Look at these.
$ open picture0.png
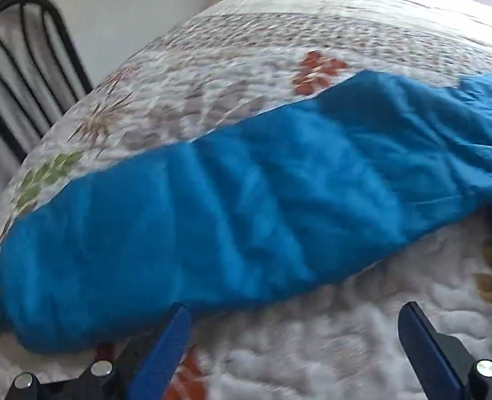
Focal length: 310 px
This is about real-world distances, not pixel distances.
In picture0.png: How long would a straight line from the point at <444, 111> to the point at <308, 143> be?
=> 10.9 centimetres.
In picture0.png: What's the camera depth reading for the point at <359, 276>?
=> 16.1 centimetres.
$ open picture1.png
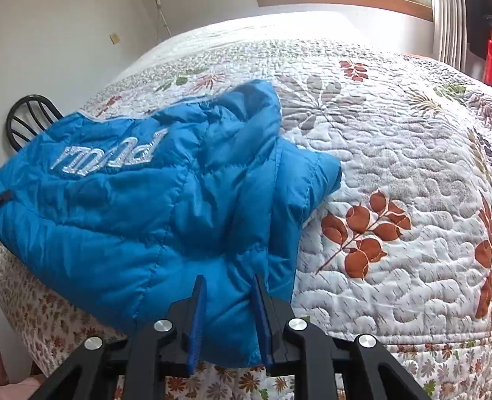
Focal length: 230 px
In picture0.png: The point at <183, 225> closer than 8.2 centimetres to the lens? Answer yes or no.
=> No.
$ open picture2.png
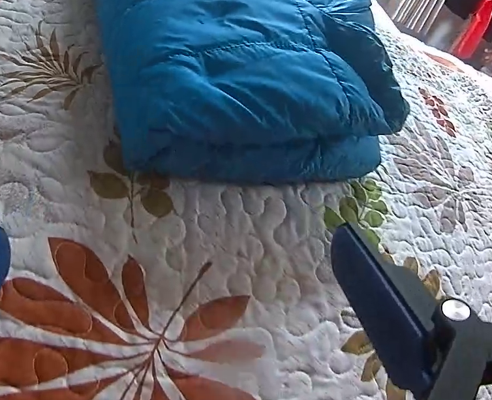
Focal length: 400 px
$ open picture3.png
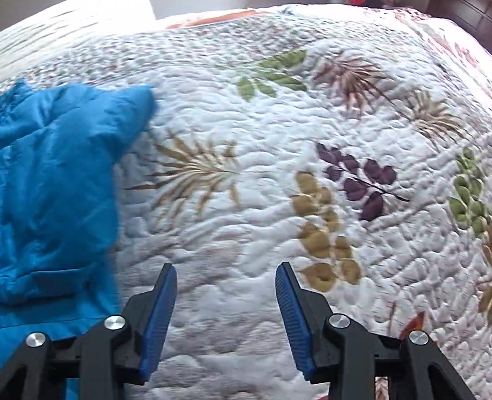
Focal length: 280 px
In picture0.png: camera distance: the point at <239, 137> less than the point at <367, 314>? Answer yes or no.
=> No.
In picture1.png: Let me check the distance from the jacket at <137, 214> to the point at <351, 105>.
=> 28.4 centimetres.
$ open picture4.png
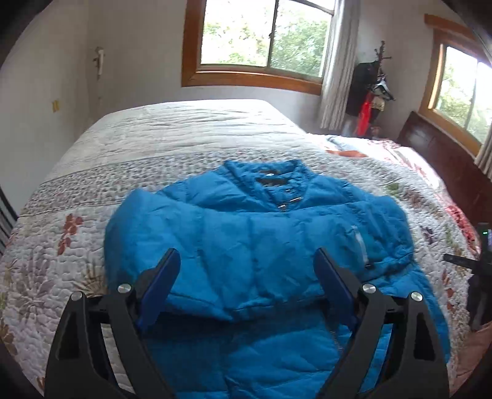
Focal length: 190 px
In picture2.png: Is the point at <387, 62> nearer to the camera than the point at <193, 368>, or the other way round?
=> The point at <193, 368>.
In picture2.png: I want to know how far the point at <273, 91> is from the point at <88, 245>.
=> 14.4 centimetres.
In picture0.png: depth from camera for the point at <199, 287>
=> 15.5 centimetres.
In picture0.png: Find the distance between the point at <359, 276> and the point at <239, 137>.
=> 13.5 centimetres.
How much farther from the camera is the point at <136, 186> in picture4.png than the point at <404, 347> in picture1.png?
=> 24.4 centimetres.
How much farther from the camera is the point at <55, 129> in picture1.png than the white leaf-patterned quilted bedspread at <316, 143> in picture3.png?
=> 4.7 centimetres.
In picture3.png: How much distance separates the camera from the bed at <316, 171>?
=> 22.3 centimetres.
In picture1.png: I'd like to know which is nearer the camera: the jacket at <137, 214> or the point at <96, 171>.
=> The jacket at <137, 214>.
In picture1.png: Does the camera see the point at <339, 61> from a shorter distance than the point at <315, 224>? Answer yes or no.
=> No.
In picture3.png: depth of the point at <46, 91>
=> 24.8 centimetres.
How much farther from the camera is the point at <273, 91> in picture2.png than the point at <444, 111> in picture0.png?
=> 5.3 centimetres.
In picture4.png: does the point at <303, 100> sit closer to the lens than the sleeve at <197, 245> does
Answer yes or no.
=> No.
